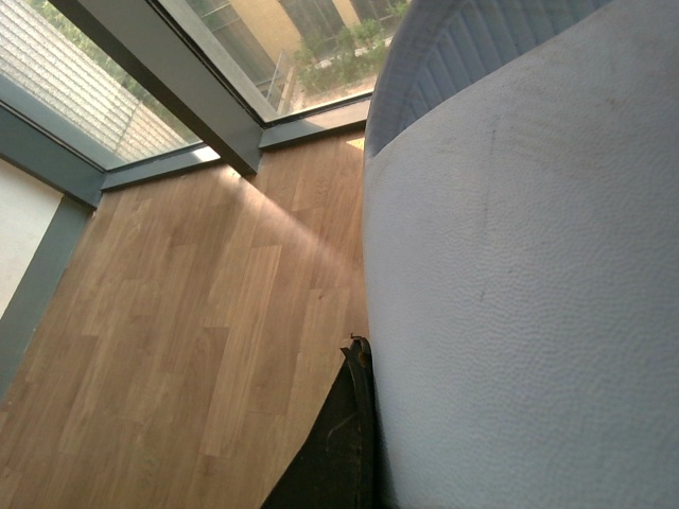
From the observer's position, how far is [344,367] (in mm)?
78

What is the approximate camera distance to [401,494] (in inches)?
2.76

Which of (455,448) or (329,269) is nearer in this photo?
(455,448)

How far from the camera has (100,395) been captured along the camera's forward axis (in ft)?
3.70

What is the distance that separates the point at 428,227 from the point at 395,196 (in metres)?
0.01

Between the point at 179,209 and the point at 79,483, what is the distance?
0.82m

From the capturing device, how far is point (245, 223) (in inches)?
47.47

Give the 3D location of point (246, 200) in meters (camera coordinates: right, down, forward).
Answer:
(-0.274, -0.177, 1.257)

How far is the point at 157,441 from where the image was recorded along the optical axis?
37.62 inches

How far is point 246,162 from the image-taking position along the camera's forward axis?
1.26m

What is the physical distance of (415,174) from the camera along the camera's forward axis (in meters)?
0.08

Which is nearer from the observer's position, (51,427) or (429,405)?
(429,405)

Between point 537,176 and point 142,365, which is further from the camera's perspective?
point 142,365

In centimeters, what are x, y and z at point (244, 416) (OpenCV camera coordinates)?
(-19.6, 32.3, 87.5)

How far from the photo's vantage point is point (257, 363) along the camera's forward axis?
3.047 ft

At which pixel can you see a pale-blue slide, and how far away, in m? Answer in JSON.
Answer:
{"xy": [520, 276], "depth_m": 0.063}

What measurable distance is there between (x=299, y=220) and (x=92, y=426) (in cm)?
75.3
